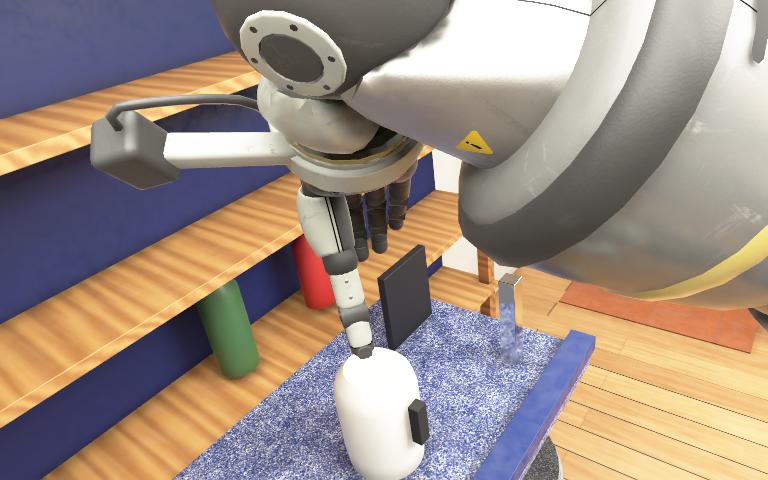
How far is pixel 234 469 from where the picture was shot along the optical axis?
45.50 inches

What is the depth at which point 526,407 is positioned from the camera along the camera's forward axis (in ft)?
3.76

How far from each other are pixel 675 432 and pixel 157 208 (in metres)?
2.11

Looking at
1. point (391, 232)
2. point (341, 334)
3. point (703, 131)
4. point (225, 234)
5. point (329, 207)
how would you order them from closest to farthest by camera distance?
1. point (703, 131)
2. point (329, 207)
3. point (225, 234)
4. point (341, 334)
5. point (391, 232)

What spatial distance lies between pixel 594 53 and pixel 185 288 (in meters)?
1.10

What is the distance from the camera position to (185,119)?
1.33 metres

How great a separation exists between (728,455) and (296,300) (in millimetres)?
1744

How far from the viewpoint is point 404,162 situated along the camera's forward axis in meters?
0.22

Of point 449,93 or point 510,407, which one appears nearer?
point 449,93

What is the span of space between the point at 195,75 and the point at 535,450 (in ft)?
3.43

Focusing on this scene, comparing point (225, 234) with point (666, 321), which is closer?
point (225, 234)

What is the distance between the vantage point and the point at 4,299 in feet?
3.60

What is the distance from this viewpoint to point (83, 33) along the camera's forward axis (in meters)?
1.11

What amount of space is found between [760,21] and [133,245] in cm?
134.4

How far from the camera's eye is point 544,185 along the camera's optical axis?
0.492 feet

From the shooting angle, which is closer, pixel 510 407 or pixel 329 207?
pixel 329 207

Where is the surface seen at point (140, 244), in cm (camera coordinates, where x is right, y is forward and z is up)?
(-57.9, 130.6, -1.1)

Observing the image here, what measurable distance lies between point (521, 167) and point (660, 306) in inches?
121.62

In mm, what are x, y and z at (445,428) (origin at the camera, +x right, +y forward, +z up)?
(132, 1178, -404)

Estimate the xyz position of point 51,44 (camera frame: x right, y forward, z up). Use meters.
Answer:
(-0.649, 1.073, 0.382)

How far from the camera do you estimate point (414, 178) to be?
2.18m

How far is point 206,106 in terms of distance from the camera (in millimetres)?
1372

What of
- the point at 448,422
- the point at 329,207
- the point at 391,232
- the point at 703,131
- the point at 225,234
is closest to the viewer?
the point at 703,131
